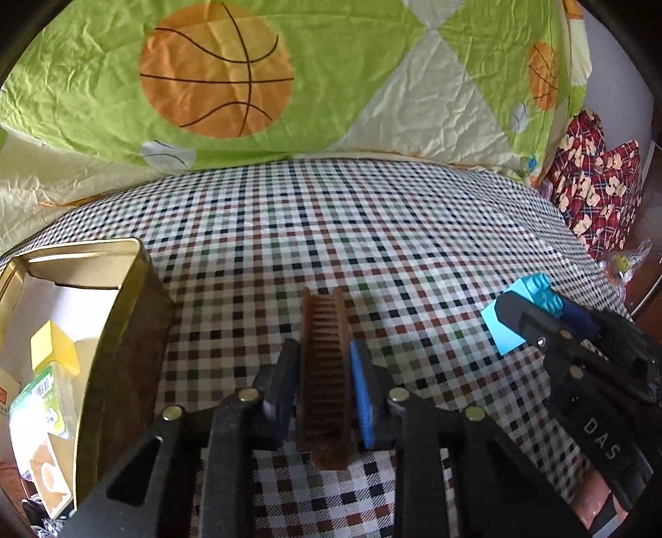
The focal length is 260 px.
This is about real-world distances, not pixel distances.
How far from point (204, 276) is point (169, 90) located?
7.48 inches

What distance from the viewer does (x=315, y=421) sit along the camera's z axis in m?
0.098

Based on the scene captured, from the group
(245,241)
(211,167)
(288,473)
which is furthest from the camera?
(211,167)

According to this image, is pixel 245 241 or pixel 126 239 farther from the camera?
pixel 245 241

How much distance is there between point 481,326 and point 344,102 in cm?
25.8

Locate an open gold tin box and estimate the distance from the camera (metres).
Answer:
[137,331], 0.096 metres

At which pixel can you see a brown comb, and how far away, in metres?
(324, 352), 0.116 metres

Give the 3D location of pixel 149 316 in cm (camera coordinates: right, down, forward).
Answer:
(-9.1, 1.8, 11.0)

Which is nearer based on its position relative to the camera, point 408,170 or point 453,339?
point 453,339

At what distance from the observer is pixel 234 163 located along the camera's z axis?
262mm

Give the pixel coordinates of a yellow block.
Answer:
(54, 348)

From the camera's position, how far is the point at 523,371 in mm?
130

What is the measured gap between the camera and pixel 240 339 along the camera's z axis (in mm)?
136

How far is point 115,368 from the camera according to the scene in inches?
2.96

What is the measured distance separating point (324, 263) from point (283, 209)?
0.075 metres

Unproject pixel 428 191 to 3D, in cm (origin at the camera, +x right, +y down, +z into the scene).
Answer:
(12.6, -11.0, 27.3)

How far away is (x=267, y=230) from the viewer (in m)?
0.200

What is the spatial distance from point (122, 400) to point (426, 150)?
0.414 metres

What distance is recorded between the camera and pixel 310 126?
0.792 ft

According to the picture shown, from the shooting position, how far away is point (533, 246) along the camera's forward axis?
9.33 inches
